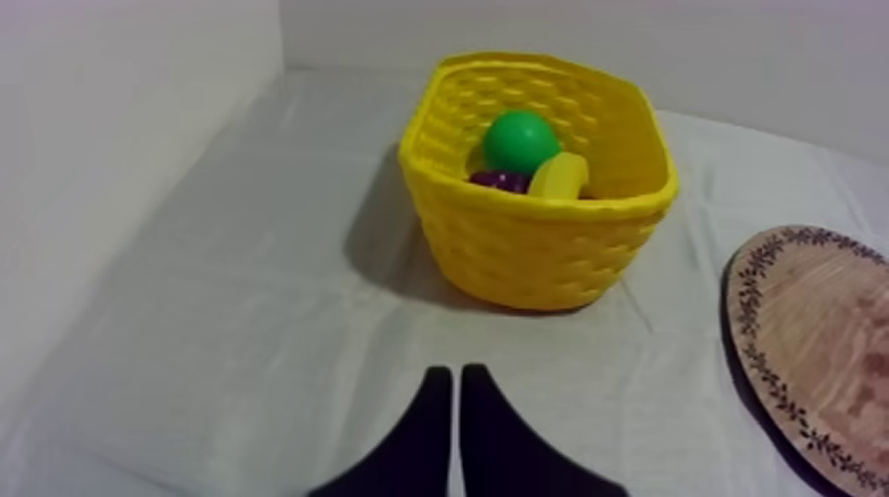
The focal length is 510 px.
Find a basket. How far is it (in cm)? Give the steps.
Pixel: (532, 253)
Edge pixels: (403, 139), (655, 223)
Size in the image = sqrt((655 - 403)^2 + (223 - 139)^2) = 266 px
True size ≈ 17.0 cm
Distance from the camera = focal length * true size / size in the image = 510 * 17.0 / 266 = 32.6 cm
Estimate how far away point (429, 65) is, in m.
0.683
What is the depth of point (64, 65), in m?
0.300
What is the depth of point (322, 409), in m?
0.301
